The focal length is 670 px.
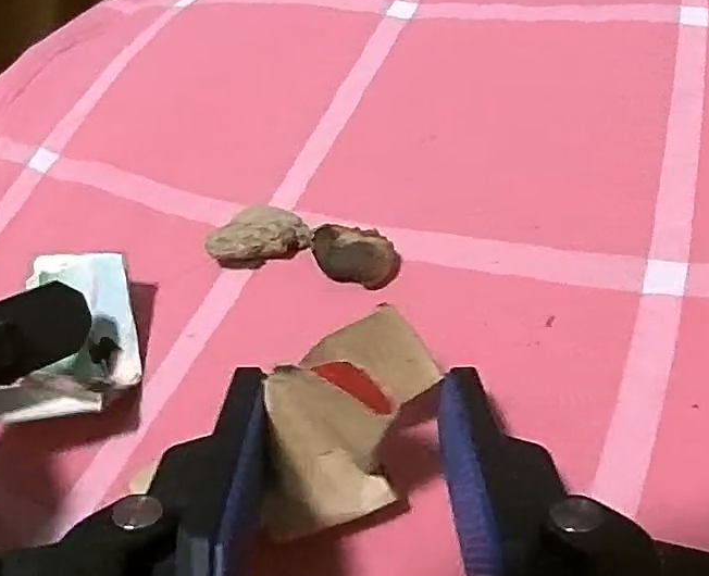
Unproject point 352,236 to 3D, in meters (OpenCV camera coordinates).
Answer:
(0.000, -0.013, 0.164)

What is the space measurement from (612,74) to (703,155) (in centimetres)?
4.3

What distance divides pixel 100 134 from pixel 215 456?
0.573ft

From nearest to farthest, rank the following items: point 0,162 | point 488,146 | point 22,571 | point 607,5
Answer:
point 22,571 < point 488,146 < point 607,5 < point 0,162

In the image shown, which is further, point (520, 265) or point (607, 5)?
point (607, 5)

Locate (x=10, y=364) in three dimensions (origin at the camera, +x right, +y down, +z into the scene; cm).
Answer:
(-7.5, 1.8, 13.3)

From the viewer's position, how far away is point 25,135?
0.241 metres

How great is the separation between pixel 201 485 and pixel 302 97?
0.158 meters

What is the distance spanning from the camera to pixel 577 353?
13.0 cm

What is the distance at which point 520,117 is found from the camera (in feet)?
0.590

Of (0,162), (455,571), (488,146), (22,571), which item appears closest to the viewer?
(22,571)

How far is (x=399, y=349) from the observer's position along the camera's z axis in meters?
0.123

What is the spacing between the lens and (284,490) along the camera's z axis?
0.112 metres

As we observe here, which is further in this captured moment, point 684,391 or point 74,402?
point 74,402

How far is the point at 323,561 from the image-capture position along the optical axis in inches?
4.62

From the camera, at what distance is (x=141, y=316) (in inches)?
6.92

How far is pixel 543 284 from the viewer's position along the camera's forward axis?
144mm

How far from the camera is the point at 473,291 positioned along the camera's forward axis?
0.489ft

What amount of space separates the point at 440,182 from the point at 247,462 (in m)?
0.103

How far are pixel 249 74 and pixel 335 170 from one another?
0.216 feet

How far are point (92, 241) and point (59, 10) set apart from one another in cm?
26.2

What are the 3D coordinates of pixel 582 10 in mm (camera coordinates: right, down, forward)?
(77, -91, 200)

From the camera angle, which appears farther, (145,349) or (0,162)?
(0,162)
